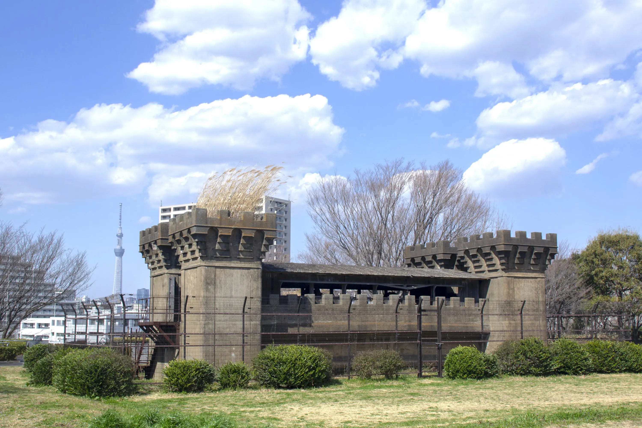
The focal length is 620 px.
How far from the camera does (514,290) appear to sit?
2683 centimetres

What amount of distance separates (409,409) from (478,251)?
13786mm

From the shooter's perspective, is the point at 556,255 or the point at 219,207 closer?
the point at 219,207

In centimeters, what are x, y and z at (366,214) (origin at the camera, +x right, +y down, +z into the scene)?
(327, 2, 4409)

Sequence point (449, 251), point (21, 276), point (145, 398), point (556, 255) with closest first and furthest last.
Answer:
point (145, 398), point (449, 251), point (21, 276), point (556, 255)

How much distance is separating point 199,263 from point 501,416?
452 inches

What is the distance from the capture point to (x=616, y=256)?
4334 centimetres

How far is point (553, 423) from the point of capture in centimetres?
1288

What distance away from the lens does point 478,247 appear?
27656mm

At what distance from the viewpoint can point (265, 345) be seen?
21.4 metres

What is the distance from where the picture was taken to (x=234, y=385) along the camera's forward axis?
19188 millimetres

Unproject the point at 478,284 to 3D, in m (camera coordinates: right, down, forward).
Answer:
(7.14, 3.21, 28.00)

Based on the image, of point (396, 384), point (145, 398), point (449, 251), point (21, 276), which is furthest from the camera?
point (21, 276)

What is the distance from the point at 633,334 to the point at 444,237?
13.3m

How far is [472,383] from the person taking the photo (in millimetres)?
20719

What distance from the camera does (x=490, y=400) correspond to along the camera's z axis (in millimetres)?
16875

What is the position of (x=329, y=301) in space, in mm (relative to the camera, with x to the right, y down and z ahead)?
(315, 3271, 23000)

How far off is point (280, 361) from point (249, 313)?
7.46 feet

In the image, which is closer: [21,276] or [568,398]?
[568,398]

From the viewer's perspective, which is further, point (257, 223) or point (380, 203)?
point (380, 203)

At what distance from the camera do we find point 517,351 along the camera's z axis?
22812mm

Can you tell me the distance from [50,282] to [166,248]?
61.8 ft

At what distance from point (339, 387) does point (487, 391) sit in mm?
4545
